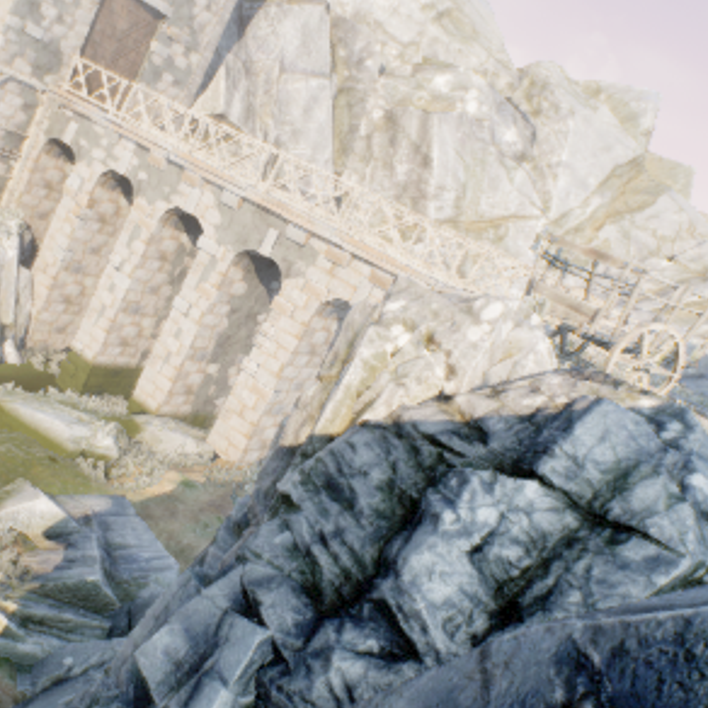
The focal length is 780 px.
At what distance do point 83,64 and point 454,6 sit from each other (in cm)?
2314

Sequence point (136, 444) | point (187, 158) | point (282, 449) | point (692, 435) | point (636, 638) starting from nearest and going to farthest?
point (636, 638) → point (692, 435) → point (282, 449) → point (136, 444) → point (187, 158)

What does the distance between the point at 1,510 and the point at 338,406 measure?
26.2 ft

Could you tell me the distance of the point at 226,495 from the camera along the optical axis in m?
18.0

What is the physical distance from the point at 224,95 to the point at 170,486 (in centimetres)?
1957

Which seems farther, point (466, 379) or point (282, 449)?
point (282, 449)

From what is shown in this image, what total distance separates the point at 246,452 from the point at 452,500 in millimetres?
14641

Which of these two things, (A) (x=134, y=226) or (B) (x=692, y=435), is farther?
(A) (x=134, y=226)

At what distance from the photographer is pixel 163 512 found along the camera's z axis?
16367 mm

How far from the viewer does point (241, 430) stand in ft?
67.5

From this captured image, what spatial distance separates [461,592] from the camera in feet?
20.2

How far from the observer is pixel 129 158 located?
22.7m

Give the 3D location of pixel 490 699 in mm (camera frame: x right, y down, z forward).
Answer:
(741, 1993, 4735)

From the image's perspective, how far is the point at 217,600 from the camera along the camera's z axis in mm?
6920

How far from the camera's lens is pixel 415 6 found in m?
37.7

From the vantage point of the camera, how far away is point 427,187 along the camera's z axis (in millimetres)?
36139

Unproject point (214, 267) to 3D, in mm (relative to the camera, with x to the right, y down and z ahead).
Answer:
(-3997, -2412, 21236)

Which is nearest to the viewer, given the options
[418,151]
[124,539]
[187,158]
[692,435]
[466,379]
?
[692,435]

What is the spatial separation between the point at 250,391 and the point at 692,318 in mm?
22182

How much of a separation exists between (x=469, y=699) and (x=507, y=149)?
117ft

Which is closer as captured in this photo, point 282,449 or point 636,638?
point 636,638

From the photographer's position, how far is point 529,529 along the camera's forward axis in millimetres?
6448

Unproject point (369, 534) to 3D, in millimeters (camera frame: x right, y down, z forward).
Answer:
(79, 1562, 6894)
